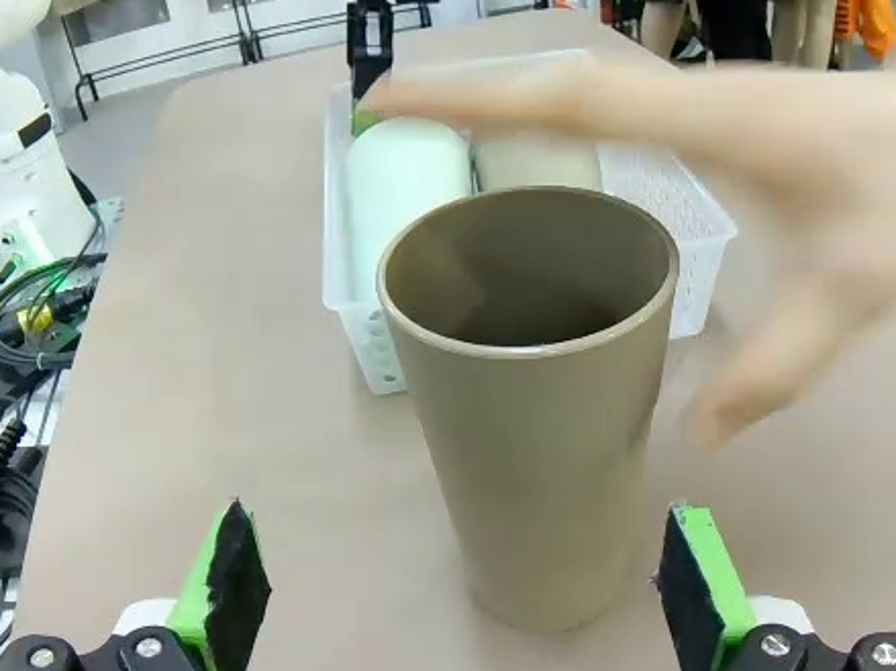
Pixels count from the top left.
Depth comparison of the basket at (692, 202) and the brown-tan cup at (525, 298): the farther is the basket.
The physical width of the brown-tan cup at (525, 298) comes out to 71 mm.
